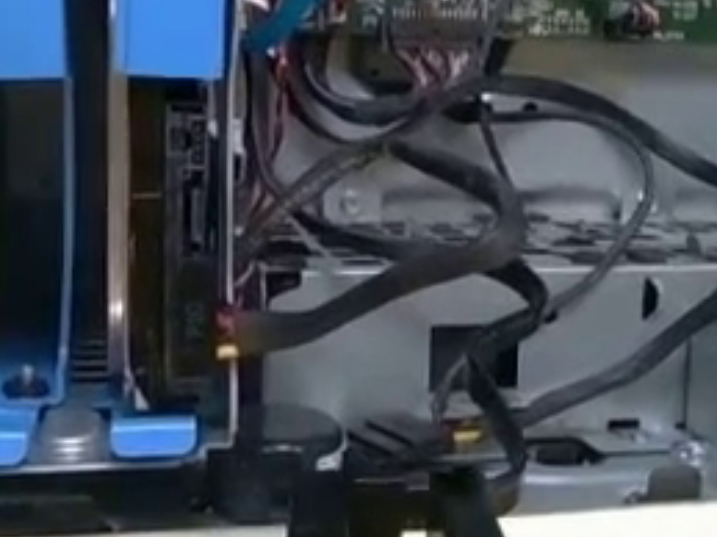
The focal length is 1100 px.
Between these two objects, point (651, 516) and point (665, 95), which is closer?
point (651, 516)

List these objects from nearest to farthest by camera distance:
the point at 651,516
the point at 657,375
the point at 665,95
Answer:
the point at 651,516 < the point at 657,375 < the point at 665,95

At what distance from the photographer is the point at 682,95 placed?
392 millimetres

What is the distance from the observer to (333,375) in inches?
11.09

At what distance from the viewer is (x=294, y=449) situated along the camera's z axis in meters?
0.24

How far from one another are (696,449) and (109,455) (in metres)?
0.15

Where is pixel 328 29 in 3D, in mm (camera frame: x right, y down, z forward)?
(-10, -76, 345)

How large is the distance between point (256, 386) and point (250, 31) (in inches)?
3.43

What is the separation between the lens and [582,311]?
296 millimetres

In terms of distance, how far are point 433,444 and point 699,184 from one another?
16.6 centimetres

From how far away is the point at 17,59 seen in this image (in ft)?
0.64

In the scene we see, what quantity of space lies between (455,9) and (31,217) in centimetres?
15.0

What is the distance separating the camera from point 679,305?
11.84 inches

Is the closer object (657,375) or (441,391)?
(441,391)

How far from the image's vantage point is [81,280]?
0.25m

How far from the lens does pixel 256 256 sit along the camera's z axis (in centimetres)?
28.3

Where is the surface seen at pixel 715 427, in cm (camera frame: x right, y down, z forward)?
(9.1, 4.0, 29.1)

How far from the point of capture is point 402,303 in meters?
0.28

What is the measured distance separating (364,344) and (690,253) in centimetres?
10.4

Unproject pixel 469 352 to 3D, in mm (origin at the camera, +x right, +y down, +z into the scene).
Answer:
(28, 21, 285)

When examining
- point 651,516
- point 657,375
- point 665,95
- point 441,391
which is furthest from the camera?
point 665,95

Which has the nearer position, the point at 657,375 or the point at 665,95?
the point at 657,375

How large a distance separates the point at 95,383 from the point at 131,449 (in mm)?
39
